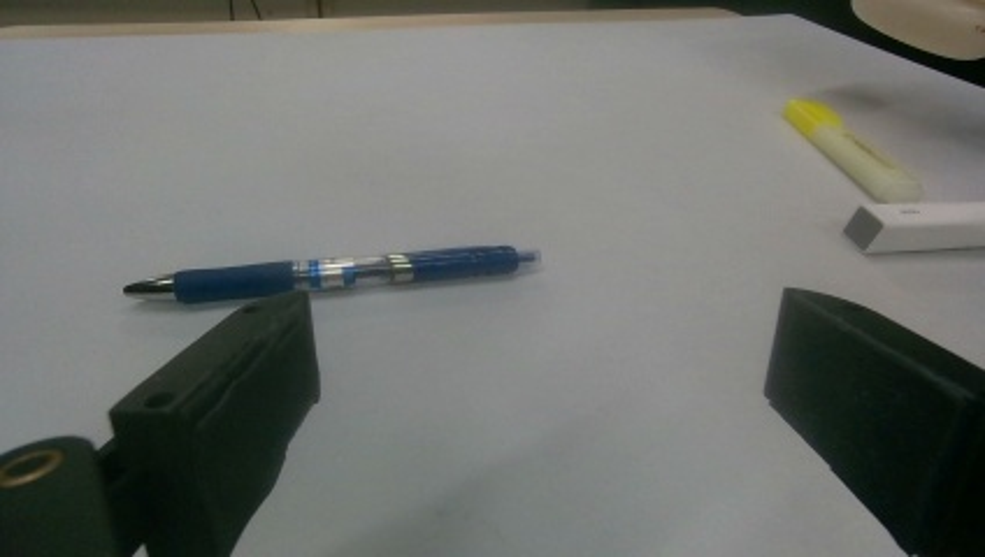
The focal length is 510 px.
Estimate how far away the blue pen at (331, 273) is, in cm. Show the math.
Real span ≈ 15.1 cm
Edge pixels: (126, 292), (538, 254)
Span in the image = √((538 - 126)² + (292 - 254)²) = 414 px
Distance from the camera = focal length × real span / span in the image = 510 × 15.1 / 414 = 18.6 cm
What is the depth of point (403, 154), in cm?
27.0
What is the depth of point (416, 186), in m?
0.250
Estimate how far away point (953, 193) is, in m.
0.319
